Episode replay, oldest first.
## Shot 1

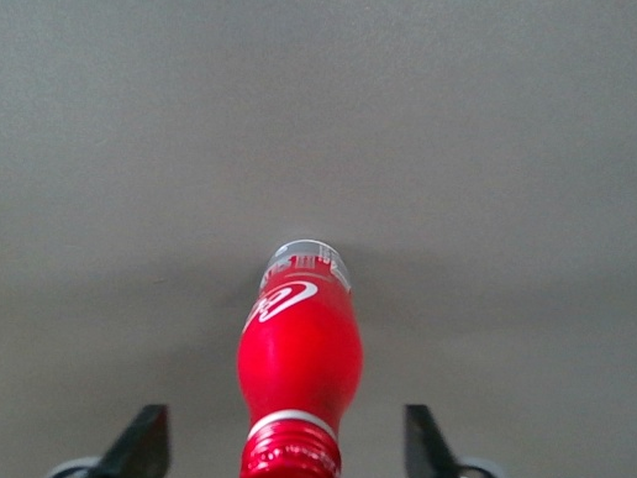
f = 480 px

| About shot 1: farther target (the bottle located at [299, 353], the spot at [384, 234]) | the spot at [384, 234] |
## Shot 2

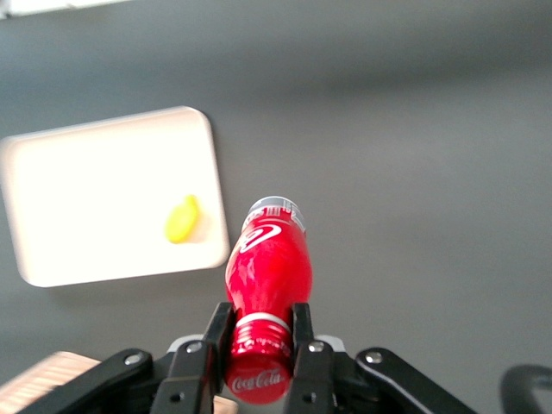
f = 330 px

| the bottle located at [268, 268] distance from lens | 15.7 centimetres |
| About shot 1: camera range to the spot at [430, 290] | 29.7 centimetres |
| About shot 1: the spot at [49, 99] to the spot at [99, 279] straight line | 10.9 centimetres |
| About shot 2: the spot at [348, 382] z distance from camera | 9.8 centimetres |
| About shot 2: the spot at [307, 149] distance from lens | 53.5 centimetres |
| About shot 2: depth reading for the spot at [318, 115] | 53.0 centimetres |
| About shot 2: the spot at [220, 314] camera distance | 13.8 centimetres |
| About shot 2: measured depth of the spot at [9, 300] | 60.3 centimetres |
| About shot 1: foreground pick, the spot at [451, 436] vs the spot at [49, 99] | the spot at [49, 99] |
